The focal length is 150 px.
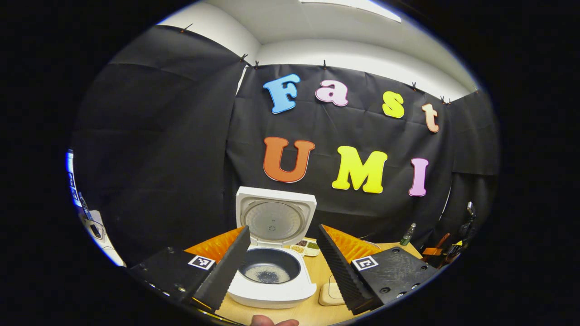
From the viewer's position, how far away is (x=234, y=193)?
2.814 ft

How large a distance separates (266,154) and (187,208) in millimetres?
579

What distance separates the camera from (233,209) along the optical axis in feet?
2.80

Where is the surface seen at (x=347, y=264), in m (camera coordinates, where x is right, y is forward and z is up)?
(0.038, 0.068, -0.073)

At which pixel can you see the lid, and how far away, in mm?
(275, 217), 374 mm

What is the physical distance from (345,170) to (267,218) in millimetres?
556

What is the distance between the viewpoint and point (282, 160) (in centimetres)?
82.2

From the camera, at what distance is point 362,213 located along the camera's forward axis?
0.73m

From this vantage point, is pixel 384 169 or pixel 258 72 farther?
pixel 258 72

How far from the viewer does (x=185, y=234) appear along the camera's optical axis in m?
0.57

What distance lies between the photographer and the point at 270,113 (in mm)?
841

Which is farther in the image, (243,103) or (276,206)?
(243,103)

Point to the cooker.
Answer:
(271, 280)

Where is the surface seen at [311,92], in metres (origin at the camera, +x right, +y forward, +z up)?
(0.136, 0.799, 0.530)

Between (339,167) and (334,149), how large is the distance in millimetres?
118

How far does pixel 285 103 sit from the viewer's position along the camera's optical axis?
0.83 meters

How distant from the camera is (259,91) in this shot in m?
0.86

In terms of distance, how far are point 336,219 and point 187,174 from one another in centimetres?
86.2

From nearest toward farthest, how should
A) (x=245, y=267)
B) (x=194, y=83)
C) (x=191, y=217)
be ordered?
1. (x=245, y=267)
2. (x=194, y=83)
3. (x=191, y=217)
